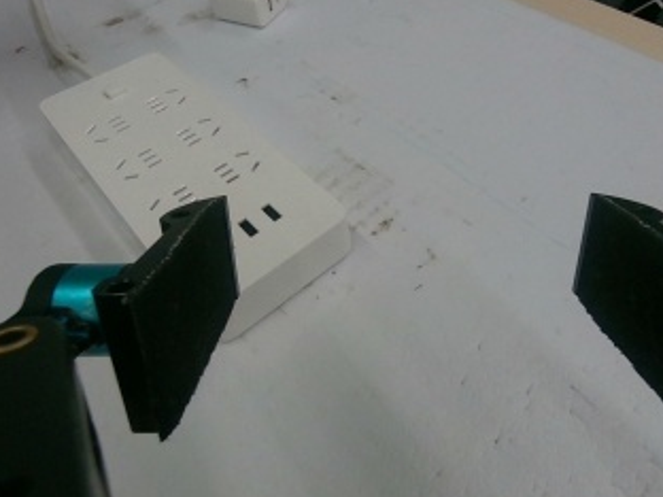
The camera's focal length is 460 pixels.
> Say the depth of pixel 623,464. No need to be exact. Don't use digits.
Seven inches
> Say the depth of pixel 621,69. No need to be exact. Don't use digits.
Thirteen inches
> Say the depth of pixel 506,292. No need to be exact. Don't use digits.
Nine inches
